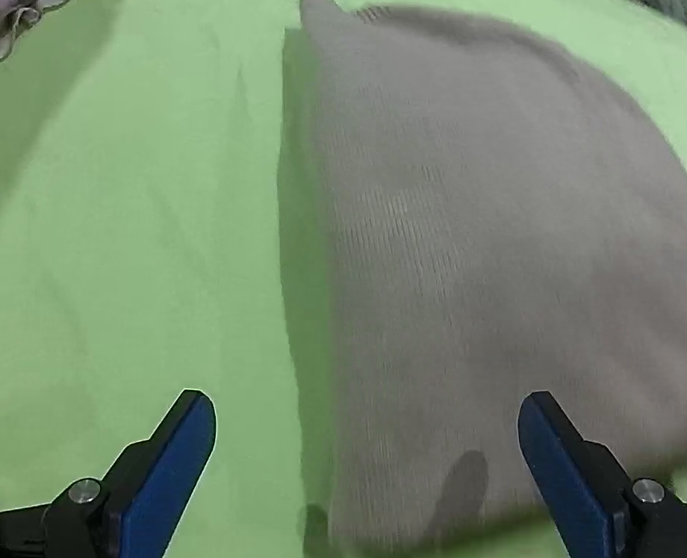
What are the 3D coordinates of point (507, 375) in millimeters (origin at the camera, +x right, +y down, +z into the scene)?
(52, 31, 140)

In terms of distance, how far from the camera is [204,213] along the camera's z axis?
0.714 ft

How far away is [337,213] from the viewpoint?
6.82 inches

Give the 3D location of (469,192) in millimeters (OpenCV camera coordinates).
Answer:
(48, -33, 169)

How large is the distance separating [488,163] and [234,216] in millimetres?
120

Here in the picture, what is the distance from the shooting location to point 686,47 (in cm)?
39.5

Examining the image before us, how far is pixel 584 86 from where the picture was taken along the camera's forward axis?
24.5cm

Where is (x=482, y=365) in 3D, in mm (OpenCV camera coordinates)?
(44, 28, 141)

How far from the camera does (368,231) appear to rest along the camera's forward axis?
0.17 metres

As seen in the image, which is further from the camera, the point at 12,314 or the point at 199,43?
the point at 199,43

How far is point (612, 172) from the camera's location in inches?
7.56

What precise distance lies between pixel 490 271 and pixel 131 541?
0.437 ft

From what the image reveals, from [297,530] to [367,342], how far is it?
7.6 cm

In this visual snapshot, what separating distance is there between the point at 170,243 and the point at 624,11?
53.1cm

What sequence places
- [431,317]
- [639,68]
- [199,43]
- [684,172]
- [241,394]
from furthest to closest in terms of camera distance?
[639,68] > [199,43] > [684,172] > [241,394] > [431,317]

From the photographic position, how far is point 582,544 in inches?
2.66

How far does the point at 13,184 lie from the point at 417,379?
247mm

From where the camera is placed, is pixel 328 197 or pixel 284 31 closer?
pixel 328 197

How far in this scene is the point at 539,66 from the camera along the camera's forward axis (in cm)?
24.8

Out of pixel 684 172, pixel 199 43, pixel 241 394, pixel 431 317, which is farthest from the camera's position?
pixel 199 43

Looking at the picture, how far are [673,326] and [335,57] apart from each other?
0.21m

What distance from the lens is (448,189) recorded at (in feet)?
0.56

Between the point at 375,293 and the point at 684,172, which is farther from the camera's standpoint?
the point at 684,172
